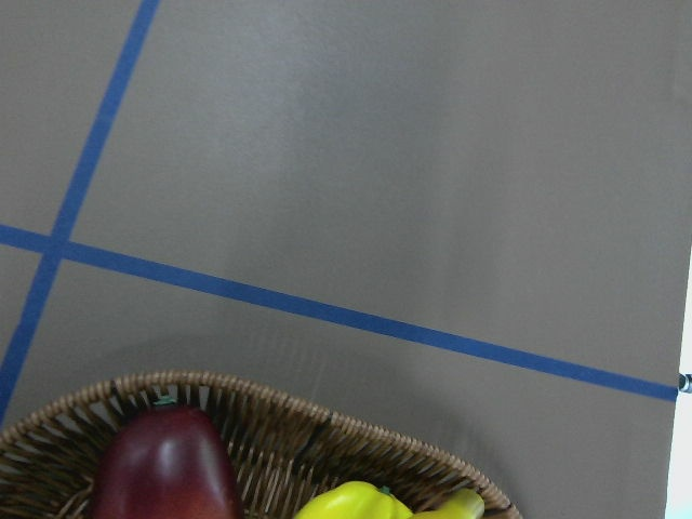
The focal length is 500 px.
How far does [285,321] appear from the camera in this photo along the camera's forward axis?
293 mm

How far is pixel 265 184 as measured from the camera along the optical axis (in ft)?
0.992

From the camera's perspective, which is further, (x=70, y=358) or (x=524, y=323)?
(x=524, y=323)

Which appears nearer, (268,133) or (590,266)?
(268,133)

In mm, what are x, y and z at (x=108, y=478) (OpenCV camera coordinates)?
(-102, 95, 213)

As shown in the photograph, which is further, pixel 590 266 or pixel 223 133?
pixel 590 266

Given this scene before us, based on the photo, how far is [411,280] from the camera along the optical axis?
0.312 meters

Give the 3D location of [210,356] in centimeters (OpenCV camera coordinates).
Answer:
(-7.7, 5.6, 28.1)

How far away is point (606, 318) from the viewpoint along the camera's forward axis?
33.5cm

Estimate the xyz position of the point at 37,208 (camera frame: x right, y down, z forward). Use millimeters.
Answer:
(-171, -27, 275)

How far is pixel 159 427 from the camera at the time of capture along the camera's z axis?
22.3 centimetres

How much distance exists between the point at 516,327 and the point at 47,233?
0.932 ft

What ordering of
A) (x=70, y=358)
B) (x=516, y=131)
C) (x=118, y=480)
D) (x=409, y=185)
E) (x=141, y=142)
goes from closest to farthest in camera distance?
(x=118, y=480) → (x=70, y=358) → (x=141, y=142) → (x=409, y=185) → (x=516, y=131)

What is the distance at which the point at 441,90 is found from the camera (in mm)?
336

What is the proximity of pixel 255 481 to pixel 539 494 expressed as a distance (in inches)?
6.88

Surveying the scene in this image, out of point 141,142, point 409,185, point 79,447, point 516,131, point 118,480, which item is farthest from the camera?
point 516,131

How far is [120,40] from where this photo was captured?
0.298 m

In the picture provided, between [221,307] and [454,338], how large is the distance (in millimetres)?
144

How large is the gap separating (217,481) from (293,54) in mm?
250

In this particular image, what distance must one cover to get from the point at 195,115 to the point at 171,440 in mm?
185

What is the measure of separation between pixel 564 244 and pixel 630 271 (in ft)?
0.174

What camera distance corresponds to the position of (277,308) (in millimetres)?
293

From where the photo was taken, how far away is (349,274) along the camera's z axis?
30.4cm
